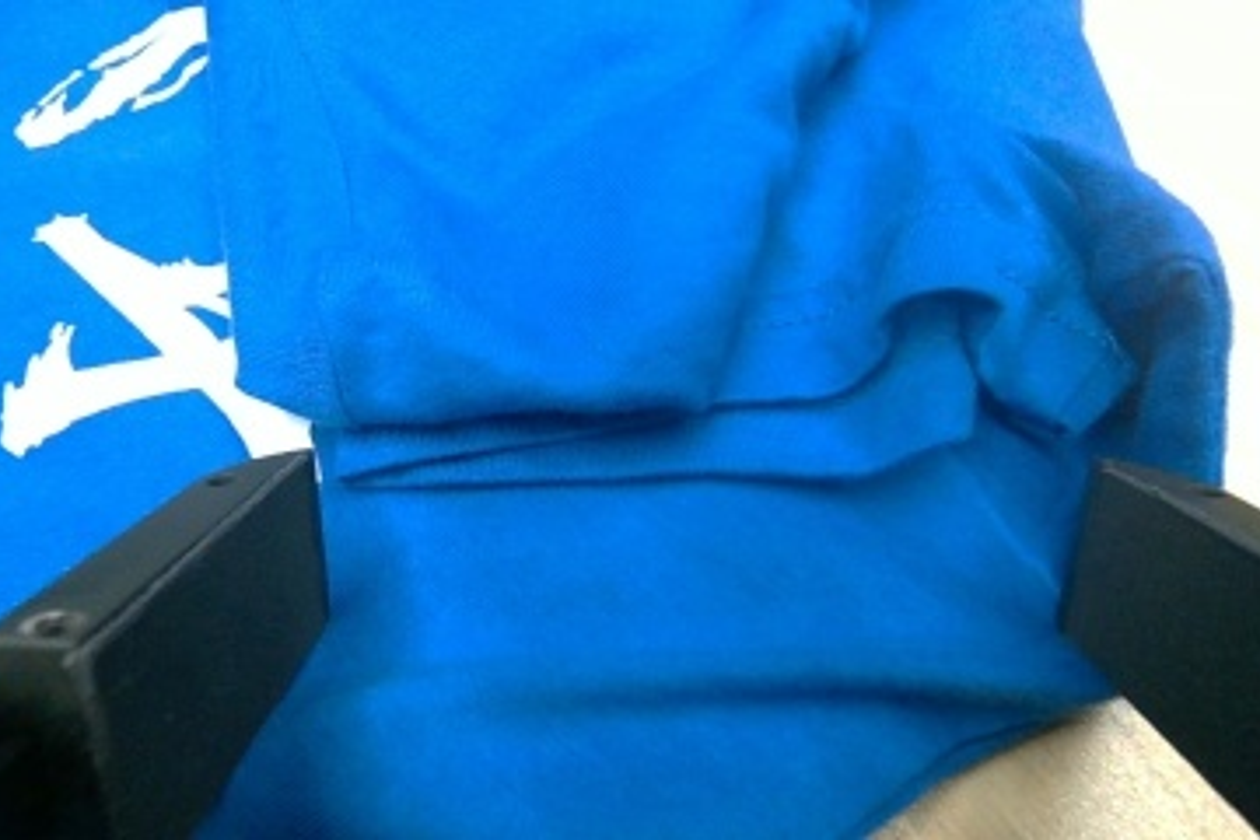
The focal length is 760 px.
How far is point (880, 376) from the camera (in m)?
0.09
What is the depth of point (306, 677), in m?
0.08
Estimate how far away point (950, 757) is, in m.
0.08
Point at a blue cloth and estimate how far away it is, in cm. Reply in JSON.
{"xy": [733, 288], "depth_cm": 9.0}
